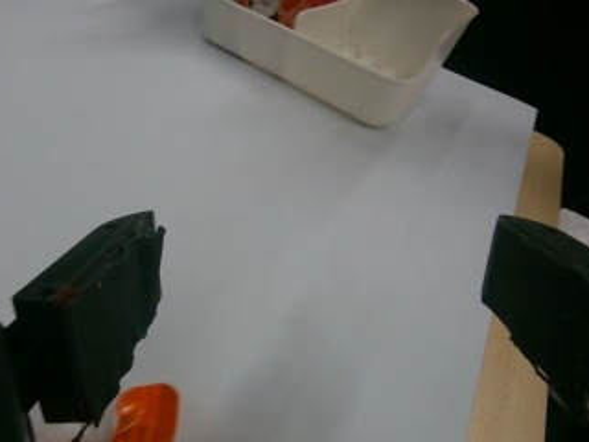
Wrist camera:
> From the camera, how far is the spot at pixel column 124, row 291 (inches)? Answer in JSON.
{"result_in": 3.0}
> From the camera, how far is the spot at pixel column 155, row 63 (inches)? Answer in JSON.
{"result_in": 13.7}
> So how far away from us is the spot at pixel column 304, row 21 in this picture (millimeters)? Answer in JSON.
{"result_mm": 350}
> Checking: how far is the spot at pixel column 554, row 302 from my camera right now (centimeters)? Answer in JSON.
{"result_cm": 7.4}
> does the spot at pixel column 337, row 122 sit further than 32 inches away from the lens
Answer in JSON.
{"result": false}
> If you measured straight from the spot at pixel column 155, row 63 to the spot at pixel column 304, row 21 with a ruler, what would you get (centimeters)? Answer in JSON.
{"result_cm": 13.6}
